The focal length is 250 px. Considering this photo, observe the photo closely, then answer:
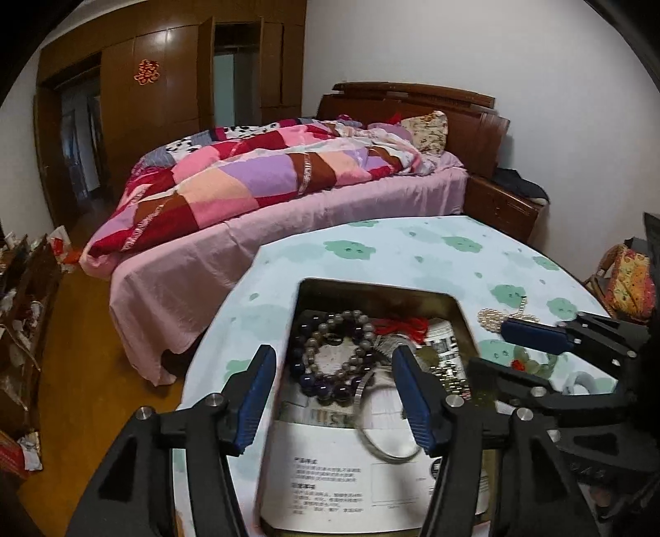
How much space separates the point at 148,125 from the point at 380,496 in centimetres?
325.3

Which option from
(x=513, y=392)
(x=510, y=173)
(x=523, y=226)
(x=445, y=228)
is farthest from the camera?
(x=510, y=173)

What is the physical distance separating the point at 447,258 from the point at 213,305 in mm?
682

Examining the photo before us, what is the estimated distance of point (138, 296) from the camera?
1.836 ft

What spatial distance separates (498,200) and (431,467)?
63.65 inches

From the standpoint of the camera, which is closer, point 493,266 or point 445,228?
point 493,266

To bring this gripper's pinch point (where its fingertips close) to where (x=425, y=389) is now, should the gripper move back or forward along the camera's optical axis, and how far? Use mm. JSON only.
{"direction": "back", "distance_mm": 47}

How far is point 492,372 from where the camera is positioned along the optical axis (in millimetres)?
109

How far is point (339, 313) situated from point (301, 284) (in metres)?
0.051

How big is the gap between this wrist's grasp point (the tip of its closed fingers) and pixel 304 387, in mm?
61

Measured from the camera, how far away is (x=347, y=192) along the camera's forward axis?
3.084 ft

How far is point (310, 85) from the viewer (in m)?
2.569

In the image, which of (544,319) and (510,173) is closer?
(544,319)

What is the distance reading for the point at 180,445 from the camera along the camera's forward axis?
62 mm

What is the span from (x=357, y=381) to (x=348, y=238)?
0.724 ft

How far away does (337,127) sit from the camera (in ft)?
4.679

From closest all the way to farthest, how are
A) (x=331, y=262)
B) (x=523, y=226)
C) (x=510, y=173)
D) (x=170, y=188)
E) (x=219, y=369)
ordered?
1. (x=219, y=369)
2. (x=331, y=262)
3. (x=170, y=188)
4. (x=523, y=226)
5. (x=510, y=173)

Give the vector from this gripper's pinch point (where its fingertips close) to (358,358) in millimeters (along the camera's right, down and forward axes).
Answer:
(21, 23, 64)

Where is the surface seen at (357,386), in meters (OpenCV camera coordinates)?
(0.019, 0.076, 0.181)

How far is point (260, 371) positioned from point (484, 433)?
0.286 feet

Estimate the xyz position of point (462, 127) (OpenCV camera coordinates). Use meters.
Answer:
(0.896, -1.087, 1.343)

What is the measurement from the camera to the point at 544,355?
0.686 ft

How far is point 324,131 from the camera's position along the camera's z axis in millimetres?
1244

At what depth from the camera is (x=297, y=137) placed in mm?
1079

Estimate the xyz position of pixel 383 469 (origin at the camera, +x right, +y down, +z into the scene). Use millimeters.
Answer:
(34, 123, 135)

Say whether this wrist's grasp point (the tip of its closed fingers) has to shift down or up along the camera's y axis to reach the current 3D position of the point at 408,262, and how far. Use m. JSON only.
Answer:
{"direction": "up", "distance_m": 0.065}
